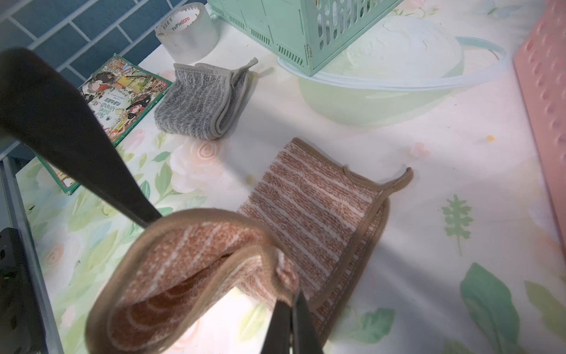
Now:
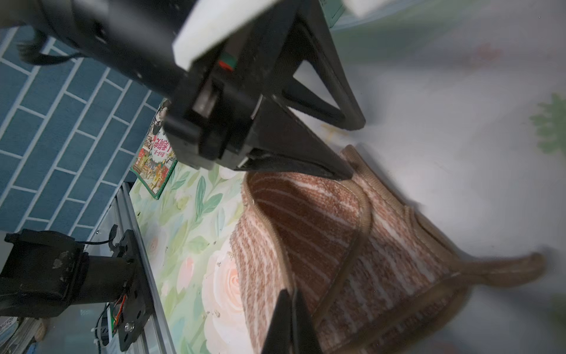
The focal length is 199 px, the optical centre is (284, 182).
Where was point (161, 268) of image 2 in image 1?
[65, 287]
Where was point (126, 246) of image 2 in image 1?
[3, 251]
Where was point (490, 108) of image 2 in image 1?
[418, 194]
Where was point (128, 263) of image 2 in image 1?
[5, 278]
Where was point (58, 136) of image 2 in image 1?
out of view
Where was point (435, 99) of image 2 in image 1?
[384, 174]
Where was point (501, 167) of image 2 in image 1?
[421, 240]
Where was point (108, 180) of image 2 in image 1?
out of view
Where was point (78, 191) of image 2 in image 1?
out of view
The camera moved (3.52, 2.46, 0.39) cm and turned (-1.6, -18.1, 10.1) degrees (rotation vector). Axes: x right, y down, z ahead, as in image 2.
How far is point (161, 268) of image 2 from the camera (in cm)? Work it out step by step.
In image 1: (65, 287)
Lens distortion: small, but non-square pixels can throw off triangulation
Depth by eye ~ 29.7 cm
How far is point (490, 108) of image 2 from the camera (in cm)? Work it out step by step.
In image 1: (418, 194)
Lens distortion: small
Without the rotation = (418, 194) rotated by (1.6, 18.1, -10.1) degrees = (538, 153)
Shift in x = 538 - 490 = 48 px
Pixels from centre = 538 - 284 = 254 px
Depth = (focal length * move right - pixels from centre * move ahead) / shift = (199 * 3.52 - 254 * 0.39) / 48 = (700.48 - 99.06) / 48 = 601.42 / 48 = 12.5 cm
